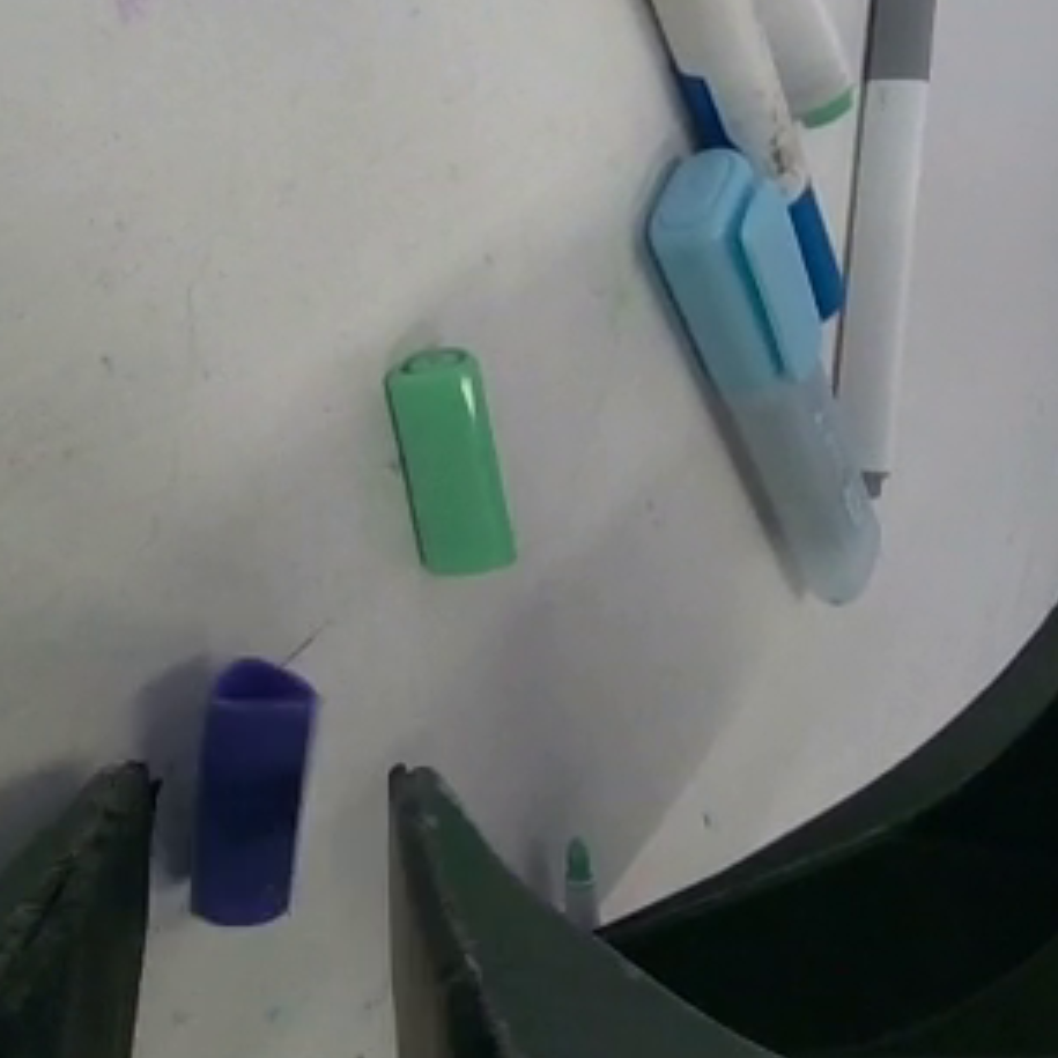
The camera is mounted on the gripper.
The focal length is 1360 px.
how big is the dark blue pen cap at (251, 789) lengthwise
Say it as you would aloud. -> Three centimetres
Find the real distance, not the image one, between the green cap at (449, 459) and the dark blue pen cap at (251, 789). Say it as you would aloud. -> Six centimetres
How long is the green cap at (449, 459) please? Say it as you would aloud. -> Three centimetres
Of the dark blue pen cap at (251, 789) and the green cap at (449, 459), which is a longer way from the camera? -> The green cap
